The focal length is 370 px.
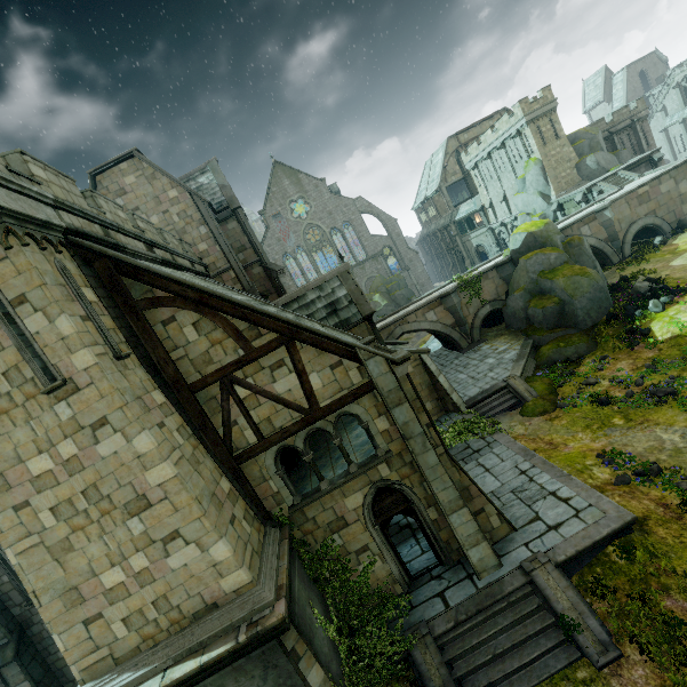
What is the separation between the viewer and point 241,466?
34.4ft

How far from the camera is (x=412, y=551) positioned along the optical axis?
12.9 meters

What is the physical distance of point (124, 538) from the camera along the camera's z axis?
784cm

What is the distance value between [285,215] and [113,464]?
56081 millimetres

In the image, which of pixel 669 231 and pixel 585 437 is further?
pixel 669 231

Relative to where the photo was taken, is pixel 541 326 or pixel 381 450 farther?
pixel 541 326

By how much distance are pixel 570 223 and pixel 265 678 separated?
33735 millimetres

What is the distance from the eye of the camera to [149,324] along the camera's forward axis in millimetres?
9681

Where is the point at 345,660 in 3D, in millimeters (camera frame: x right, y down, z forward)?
(56, 8785, 10039)

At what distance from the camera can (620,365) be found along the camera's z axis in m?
19.2

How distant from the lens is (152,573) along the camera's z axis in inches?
312

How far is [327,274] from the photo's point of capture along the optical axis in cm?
2148

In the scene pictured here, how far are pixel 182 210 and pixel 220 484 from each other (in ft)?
64.5

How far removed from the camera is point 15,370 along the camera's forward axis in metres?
7.44

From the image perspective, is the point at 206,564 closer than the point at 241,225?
Yes

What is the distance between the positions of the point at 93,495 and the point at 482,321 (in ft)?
100.0

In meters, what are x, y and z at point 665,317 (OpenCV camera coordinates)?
(16.88, -1.36, 19.33)

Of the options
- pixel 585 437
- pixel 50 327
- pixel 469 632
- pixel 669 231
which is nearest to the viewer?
pixel 50 327

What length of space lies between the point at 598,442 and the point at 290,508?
12.7 metres

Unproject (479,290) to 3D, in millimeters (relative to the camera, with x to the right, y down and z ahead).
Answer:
(10721, -4130, 29034)

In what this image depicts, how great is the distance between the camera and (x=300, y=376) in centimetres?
1035

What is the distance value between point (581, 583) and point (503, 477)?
14.0 feet

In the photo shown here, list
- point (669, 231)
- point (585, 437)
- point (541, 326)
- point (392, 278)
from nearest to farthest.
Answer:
point (585, 437) → point (541, 326) → point (669, 231) → point (392, 278)
